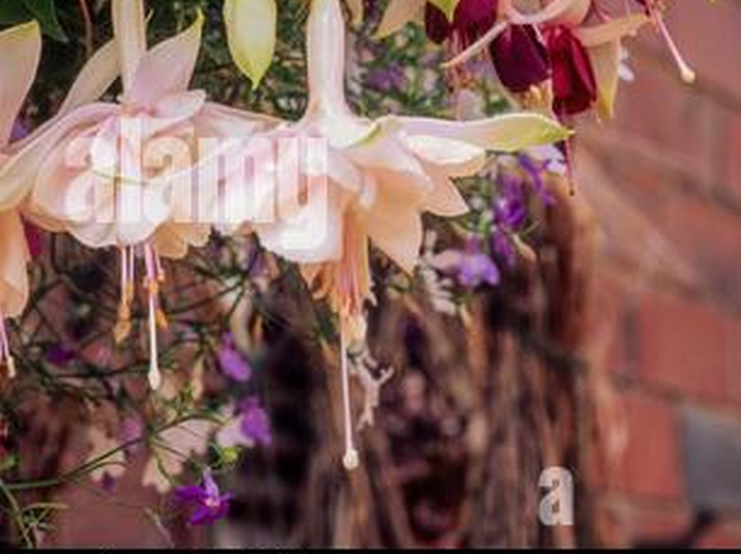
1. Who's closer to the camera, the red brick at x=647, y=451 or the unopened flower bud at x=250, y=25?
The unopened flower bud
2. How far away from the viewer does the point at x=698, y=395 sit? Roughly is fine.
199 cm
3. camera to the point at x=691, y=400 distance pls
Roughly is fine.
198 cm
4. Give me the direct distance from the red brick at x=647, y=451 to the point at x=635, y=293. Roughly is fine.
9 cm
